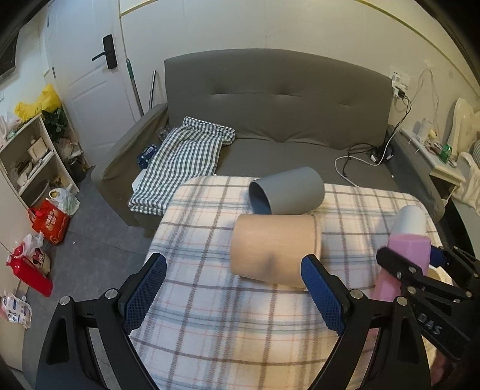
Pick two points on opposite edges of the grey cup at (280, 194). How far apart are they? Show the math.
Real size ~ 11.8 cm
Opposite edges: (249, 202), (324, 185)
Size in the image = sqrt((324 - 249)**2 + (202 - 185)**2) = 77 px
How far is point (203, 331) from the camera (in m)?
0.176
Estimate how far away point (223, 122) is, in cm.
83.0
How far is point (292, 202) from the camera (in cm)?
23.4
